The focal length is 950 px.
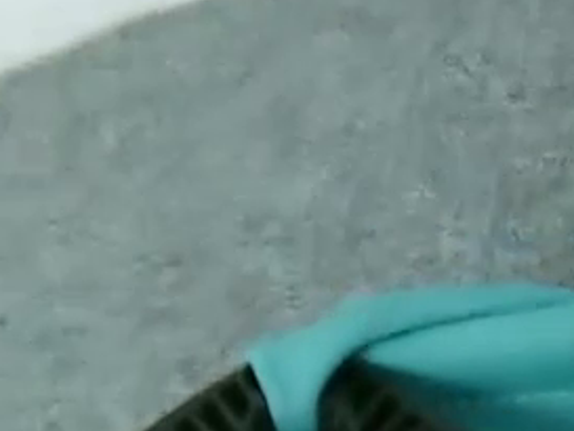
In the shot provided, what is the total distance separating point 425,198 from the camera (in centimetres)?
31.5

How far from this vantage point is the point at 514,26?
0.339m

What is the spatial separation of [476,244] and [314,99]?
0.092 m

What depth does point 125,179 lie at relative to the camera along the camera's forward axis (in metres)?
0.369

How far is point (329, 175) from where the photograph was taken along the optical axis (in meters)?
0.335

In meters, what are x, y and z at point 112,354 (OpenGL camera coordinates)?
(-0.059, -0.047, -0.329)

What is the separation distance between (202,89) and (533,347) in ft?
0.823

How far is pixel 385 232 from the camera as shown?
31.4 cm

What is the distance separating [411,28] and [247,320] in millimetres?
128

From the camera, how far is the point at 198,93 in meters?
0.379

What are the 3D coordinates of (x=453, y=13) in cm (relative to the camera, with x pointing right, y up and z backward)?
(6.2, 7.6, -35.2)

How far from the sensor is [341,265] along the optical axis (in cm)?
31.3

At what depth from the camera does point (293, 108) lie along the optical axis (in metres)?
0.357

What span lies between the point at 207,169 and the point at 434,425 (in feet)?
0.826

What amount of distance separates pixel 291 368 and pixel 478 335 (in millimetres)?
34

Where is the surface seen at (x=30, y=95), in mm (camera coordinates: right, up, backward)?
(-108, 51, -414)

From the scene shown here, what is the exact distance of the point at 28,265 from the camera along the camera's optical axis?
0.364 metres
